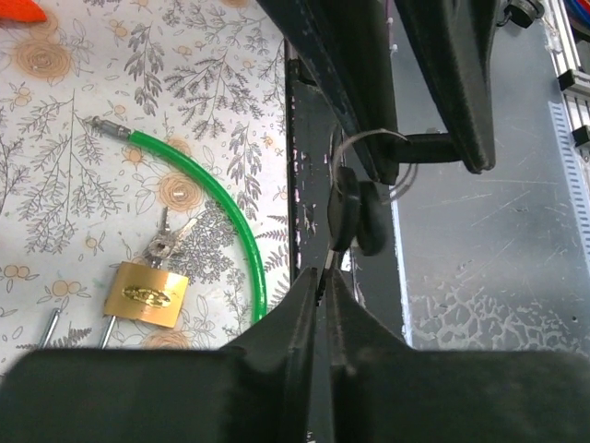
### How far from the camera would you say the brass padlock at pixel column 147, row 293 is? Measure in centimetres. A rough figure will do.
Somewhere near 34 centimetres.

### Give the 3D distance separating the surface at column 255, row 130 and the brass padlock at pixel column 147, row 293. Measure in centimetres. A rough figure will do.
Best guess: 20 centimetres.

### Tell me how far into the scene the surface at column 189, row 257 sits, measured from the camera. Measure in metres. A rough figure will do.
Somewhere near 0.37 metres.

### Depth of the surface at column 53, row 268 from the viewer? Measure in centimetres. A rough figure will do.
The surface at column 53, row 268 sits about 34 centimetres away.

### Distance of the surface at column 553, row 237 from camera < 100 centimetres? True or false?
true

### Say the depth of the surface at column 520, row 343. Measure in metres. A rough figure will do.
About 0.47 metres from the camera.

